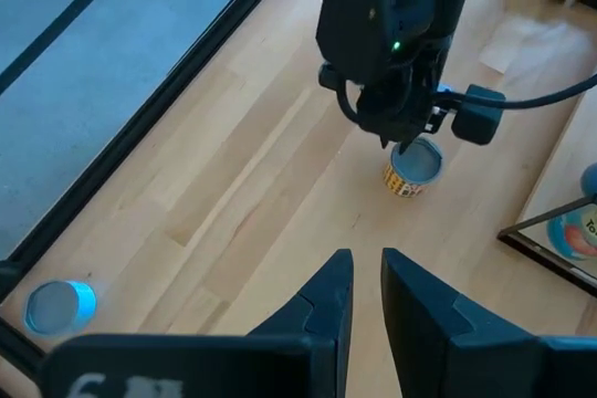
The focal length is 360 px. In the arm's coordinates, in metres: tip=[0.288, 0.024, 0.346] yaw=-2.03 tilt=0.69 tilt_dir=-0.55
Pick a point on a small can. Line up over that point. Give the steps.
Small can: at (590, 233)
Where the gripper would land: (317, 313)
Error right in the image ≈ 0.270 m
Error up in the image ≈ 0.072 m
Image right, in the arm's axes = (cos(yaw), sin(yaw)) = (cos(-2.03), sin(-2.03)) = (-0.443, -0.896)
Image up, in the arm's axes = (-sin(yaw), cos(yaw)) = (0.896, -0.443)
Move = error right · image right + error up · image up = 0.270 · (-0.443, -0.896) + 0.072 · (0.896, -0.443) = (-0.055, -0.274) m
Target = tip + move = (0.288, 0.024) + (-0.055, -0.274) = (0.233, -0.250) m
Distance to move = √((-0.055)² + (-0.274)²) = 0.279 m
Already lined up (within 0.02 m)? 0.279 ≥ 0.02, so no
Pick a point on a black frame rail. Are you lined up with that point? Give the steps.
Black frame rail: at (524, 244)
Where the gripper would land: (317, 313)
Error right in the image ≈ 0.263 m
Error up in the image ≈ 0.083 m
Image right, in the arm's axes = (cos(yaw), sin(yaw)) = (cos(-2.03), sin(-2.03)) = (-0.443, -0.896)
Image up, in the arm's axes = (-sin(yaw), cos(yaw)) = (0.896, -0.443)
Move = error right · image right + error up · image up = 0.263 · (-0.443, -0.896) + 0.083 · (0.896, -0.443) = (-0.042, -0.272) m
Target = tip + move = (0.288, 0.024) + (-0.042, -0.272) = (0.246, -0.248) m
Distance to move = √((-0.042)² + (-0.272)²) = 0.275 m
Lined up (within 0.02 m)? 0.275 ≥ 0.02, so no
